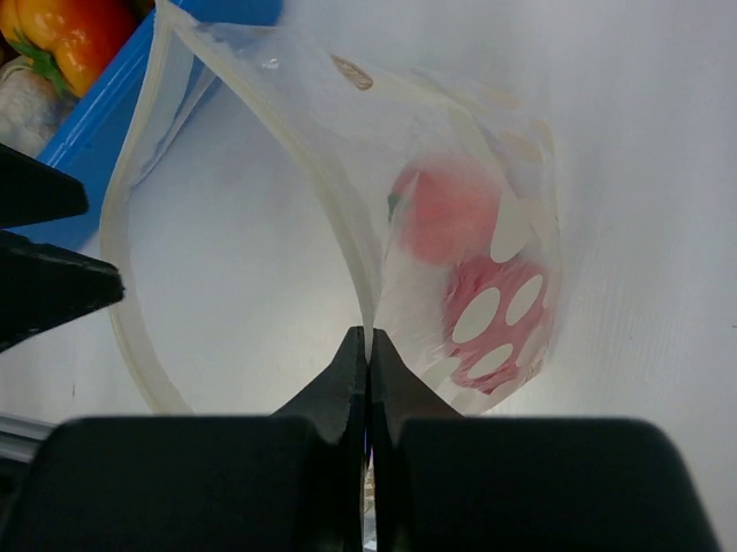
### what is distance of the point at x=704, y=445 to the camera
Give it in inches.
Around 13.1 in.

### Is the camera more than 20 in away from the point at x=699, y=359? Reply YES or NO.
NO.

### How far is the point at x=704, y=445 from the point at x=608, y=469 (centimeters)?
Around 39.6 cm.

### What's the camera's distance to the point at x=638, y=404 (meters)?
Around 0.340 m.

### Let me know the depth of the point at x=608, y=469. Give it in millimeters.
Around 31 mm.

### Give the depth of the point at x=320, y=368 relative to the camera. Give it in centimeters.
Around 39.6 cm.

